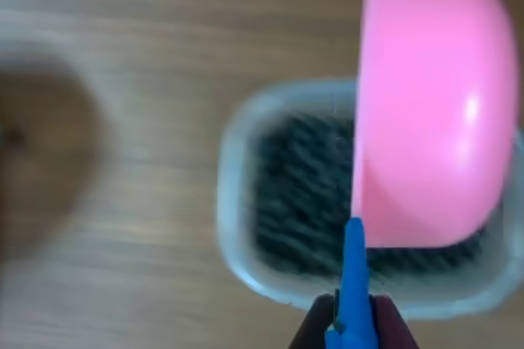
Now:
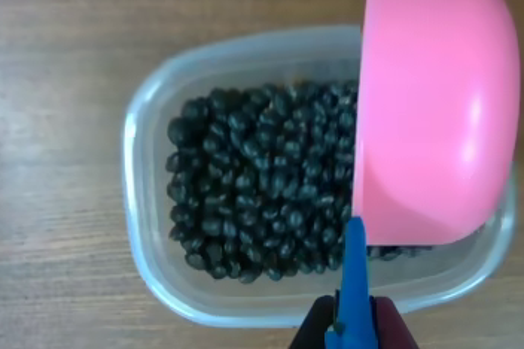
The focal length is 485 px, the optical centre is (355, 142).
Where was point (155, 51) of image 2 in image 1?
[254, 85]
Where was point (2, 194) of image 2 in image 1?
[118, 184]
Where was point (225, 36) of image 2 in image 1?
[311, 79]
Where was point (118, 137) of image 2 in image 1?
[217, 148]
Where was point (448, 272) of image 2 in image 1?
[477, 285]
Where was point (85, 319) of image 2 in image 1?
[164, 297]
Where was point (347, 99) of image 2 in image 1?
hidden
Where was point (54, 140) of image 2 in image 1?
[165, 146]
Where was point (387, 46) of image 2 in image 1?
moved
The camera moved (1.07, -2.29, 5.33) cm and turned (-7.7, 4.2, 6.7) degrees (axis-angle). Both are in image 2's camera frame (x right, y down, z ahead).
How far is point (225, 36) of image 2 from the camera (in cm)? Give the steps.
In image 1: (311, 79)
Lens distortion: small
Without the rotation = (311, 79) rotated by (7.7, -4.2, -6.7) degrees = (262, 18)
Shift in x = 262 - 225 = 37 px
Pixels from centre = 262 - 355 = -93 px
Depth = (focal length * move right - pixels from centre * move ahead) / shift = (485 * 1.07 - (-93) * 5.33) / 37 = (518.95 - (-495.69)) / 37 = 1014.64 / 37 = 27.4 cm
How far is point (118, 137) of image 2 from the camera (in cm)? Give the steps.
In image 1: (217, 148)
Lens distortion: small
Without the rotation = (217, 148) rotated by (7.7, -4.2, -6.7) degrees = (175, 101)
Shift in x = 175 - 118 = 57 px
Pixels from centre = 175 - 355 = -180 px
Depth = (focal length * move right - pixels from centre * move ahead) / shift = (485 * 1.07 - (-180) * 5.33) / 57 = (518.95 - (-959.4)) / 57 = 1478.35 / 57 = 25.9 cm
